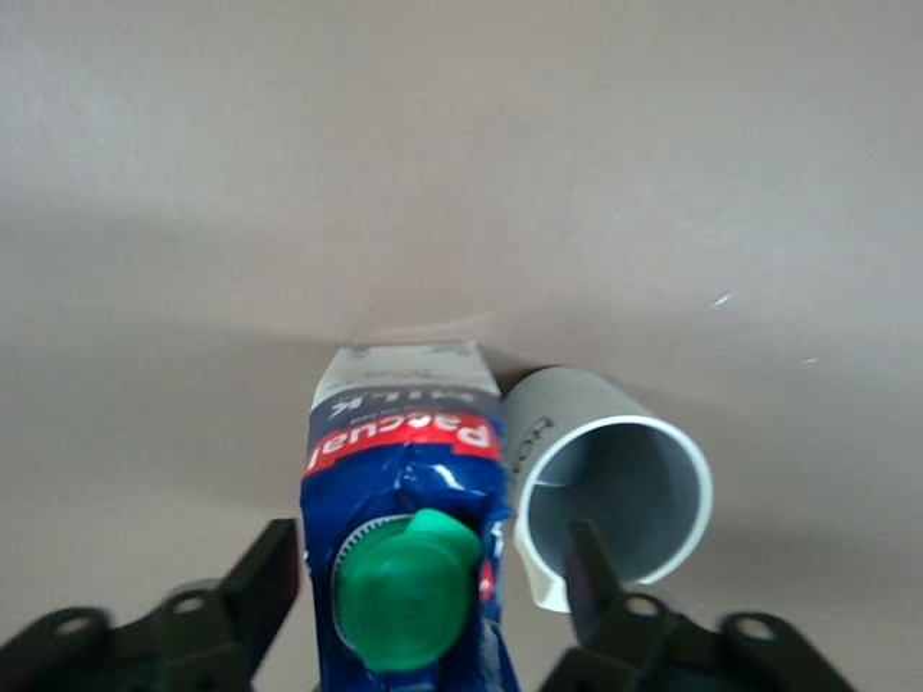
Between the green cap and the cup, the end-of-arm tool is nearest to the green cap.
